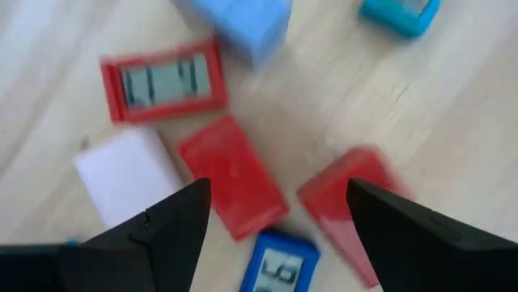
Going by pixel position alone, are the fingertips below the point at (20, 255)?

No.

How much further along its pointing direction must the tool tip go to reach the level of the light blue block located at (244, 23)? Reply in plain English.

It's 17 millimeters.

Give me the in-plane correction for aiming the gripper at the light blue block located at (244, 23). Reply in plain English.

Go 16 millimeters to the left and 65 millimeters up.

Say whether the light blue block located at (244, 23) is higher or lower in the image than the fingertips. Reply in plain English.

In the image, the light blue block located at (244, 23) appears higher than the fingertips.

